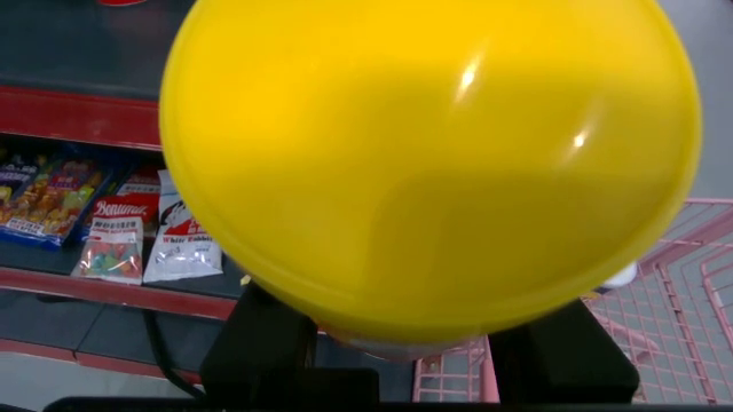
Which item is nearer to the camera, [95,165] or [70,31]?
[70,31]

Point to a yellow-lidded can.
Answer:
(430,149)

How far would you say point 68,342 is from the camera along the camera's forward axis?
100.4cm

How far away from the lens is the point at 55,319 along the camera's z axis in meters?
1.03

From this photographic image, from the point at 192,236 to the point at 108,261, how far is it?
0.15m

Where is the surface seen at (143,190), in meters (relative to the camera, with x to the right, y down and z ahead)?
(-0.445, -0.035, 0.754)

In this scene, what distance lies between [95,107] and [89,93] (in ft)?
0.04

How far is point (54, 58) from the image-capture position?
338 mm

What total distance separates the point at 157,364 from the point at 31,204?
19.68 inches

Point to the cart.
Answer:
(687,309)

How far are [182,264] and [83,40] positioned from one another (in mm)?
401

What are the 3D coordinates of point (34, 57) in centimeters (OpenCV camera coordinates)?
(-29.8, -13.6, 34.0)

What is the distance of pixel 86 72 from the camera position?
32.4cm

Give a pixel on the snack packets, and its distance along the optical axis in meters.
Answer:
[149, 229], 0.691 meters

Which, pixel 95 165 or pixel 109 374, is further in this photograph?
pixel 109 374

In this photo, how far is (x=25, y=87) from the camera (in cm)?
31.5

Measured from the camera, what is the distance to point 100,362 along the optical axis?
3.293 ft

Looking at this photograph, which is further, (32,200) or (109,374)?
(109,374)

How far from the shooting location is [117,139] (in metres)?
0.32

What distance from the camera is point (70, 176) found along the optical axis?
0.76 m
